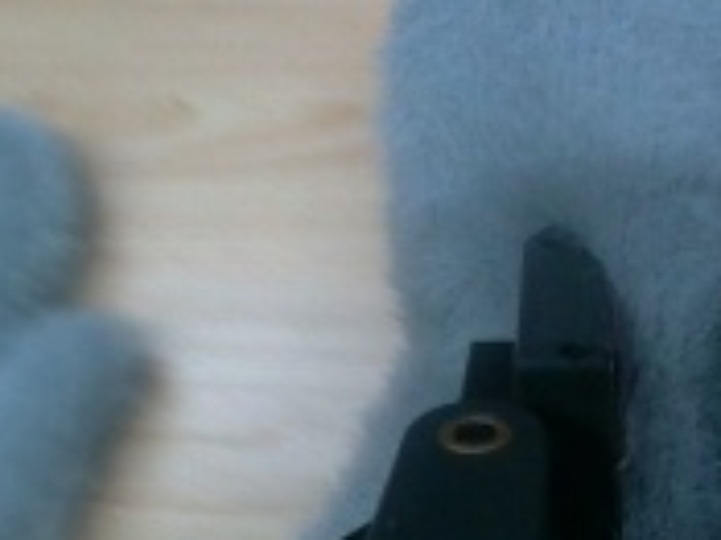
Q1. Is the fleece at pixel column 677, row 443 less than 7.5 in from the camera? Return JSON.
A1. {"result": true}

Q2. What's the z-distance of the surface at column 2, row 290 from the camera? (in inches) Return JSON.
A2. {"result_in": 8.7}

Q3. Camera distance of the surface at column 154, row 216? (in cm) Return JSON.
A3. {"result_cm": 25.0}

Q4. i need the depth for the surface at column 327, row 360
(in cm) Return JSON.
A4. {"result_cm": 21.6}

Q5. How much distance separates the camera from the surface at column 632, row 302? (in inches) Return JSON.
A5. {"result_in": 3.8}

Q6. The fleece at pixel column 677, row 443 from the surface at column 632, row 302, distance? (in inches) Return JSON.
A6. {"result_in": 0.7}

